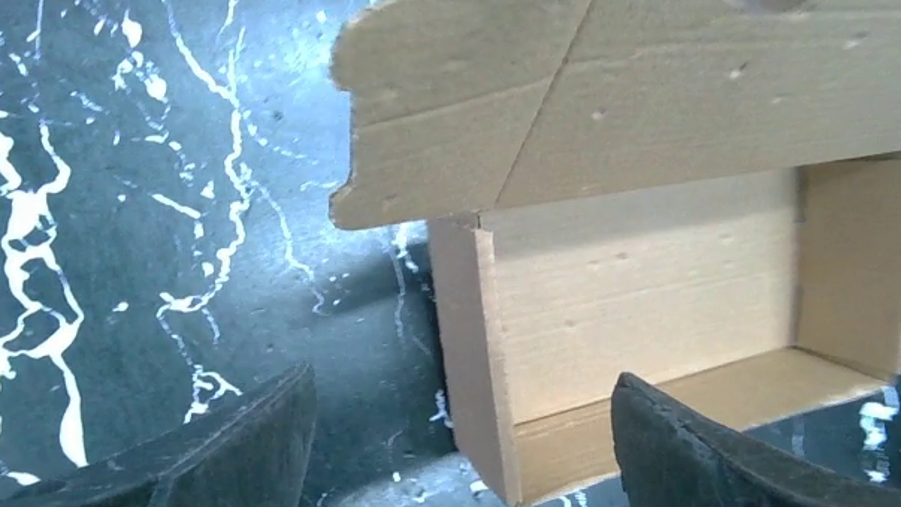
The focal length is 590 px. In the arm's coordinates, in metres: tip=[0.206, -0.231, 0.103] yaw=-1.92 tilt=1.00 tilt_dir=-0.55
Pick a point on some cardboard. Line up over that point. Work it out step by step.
Cardboard: at (749, 293)
Where the gripper would land: (398, 379)
Error right in the picture ≈ 0.154 m
Error up in the picture ≈ 0.039 m
Picture right, in the arm's axes = (cos(yaw), sin(yaw)) = (cos(-1.92), sin(-1.92)) = (-0.342, -0.940)
Picture up, in the arm's axes = (-sin(yaw), cos(yaw)) = (0.940, -0.342)
Move = error right * picture right + error up * picture up = 0.154 * (-0.342, -0.940) + 0.039 * (0.940, -0.342) = (-0.016, -0.158) m
New position = tip + move = (0.206, -0.231) + (-0.016, -0.158) = (0.190, -0.389) m
Length of the move = sqrt((-0.016)^2 + (-0.158)^2) = 0.159 m
Lined up before moving (within 0.02 m)? 0.159 >= 0.02, so no
